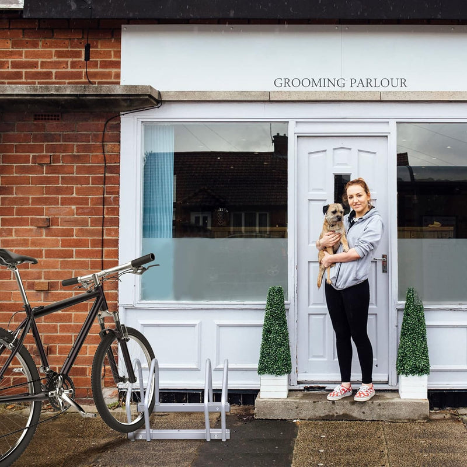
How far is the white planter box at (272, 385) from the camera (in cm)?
474.6
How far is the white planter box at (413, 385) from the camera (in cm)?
465.6
